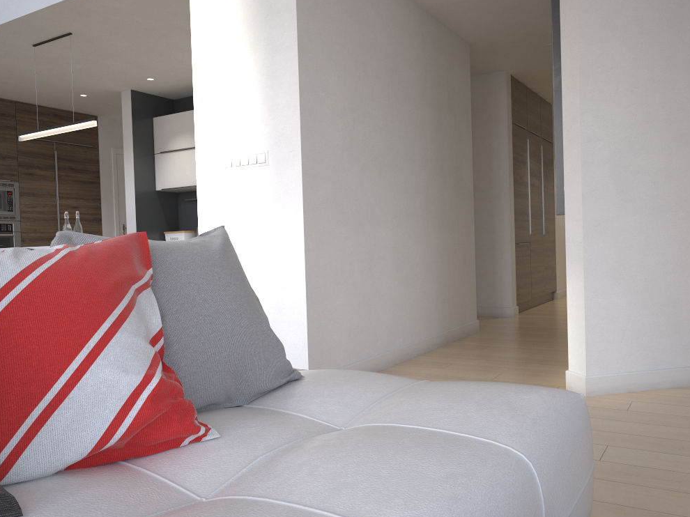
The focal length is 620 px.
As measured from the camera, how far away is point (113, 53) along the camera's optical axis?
5.34 meters

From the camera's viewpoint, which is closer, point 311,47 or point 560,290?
point 311,47

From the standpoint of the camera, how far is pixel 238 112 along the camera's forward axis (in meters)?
3.41

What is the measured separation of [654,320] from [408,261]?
1.61 m

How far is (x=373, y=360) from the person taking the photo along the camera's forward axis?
3.77 meters

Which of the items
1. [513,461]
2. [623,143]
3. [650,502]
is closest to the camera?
[513,461]

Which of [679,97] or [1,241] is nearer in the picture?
[679,97]

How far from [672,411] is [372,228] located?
6.20 feet

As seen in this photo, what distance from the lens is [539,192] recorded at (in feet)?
23.8

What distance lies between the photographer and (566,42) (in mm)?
3133

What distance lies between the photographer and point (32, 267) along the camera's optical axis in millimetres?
1085

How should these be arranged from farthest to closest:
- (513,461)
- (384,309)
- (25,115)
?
1. (25,115)
2. (384,309)
3. (513,461)

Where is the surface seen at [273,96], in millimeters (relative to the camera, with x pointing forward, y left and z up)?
(3274, 378, 858)

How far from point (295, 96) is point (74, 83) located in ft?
13.2

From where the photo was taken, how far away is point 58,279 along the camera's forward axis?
3.56 ft

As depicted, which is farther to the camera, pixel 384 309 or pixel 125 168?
pixel 125 168

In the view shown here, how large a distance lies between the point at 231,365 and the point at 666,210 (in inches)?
104

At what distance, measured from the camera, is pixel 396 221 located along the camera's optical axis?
410 cm

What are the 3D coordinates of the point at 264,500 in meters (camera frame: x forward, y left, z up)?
(0.90, 0.12, -0.35)

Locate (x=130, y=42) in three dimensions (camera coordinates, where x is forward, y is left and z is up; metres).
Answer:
(5.05, 1.75, 1.76)

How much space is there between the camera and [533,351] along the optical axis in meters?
4.33

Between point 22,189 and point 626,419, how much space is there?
21.6ft

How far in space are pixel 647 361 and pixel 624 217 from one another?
0.75m
